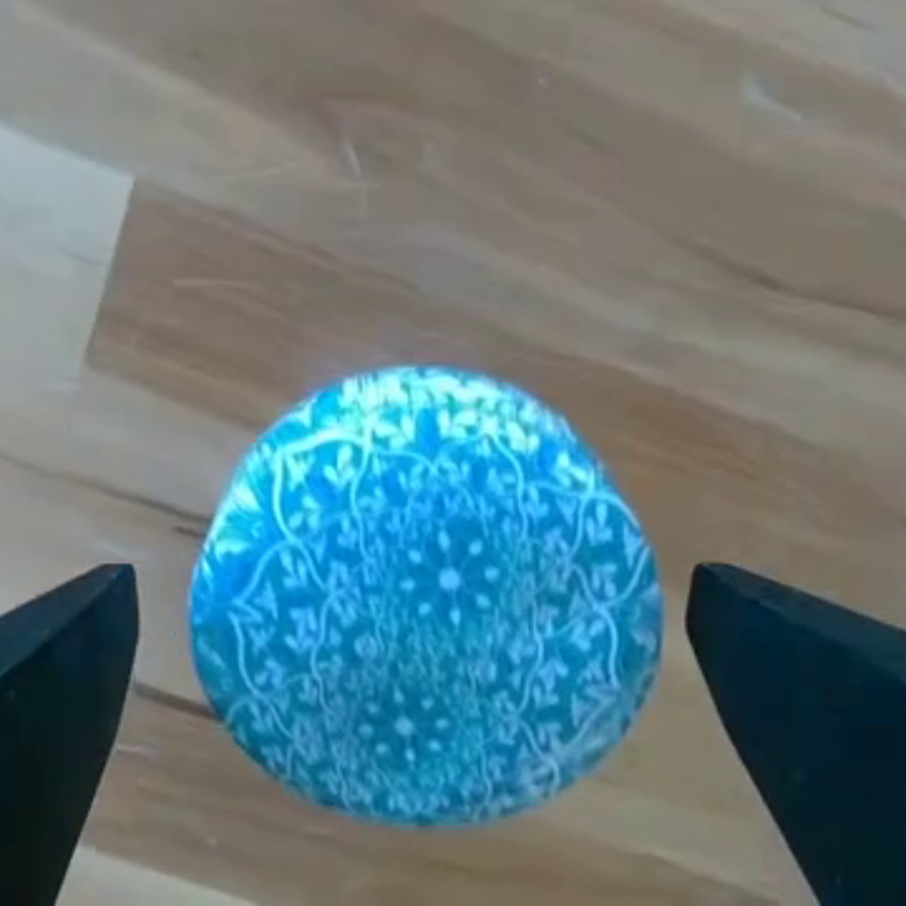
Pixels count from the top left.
I'd like to know the width of the light blue holder at (429, 600). Tell me briefly.

5.9 cm

